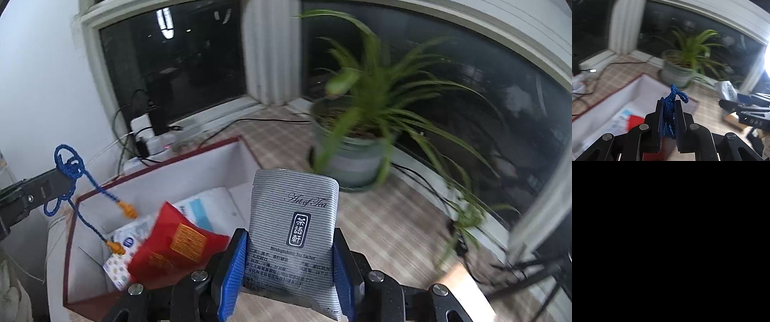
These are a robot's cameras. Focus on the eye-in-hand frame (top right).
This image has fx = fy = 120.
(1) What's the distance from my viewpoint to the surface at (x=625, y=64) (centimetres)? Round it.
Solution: 54
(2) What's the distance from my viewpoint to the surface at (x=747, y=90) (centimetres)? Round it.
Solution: 55
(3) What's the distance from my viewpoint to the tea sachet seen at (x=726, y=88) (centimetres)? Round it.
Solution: 22
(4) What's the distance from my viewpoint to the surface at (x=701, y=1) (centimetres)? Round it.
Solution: 39
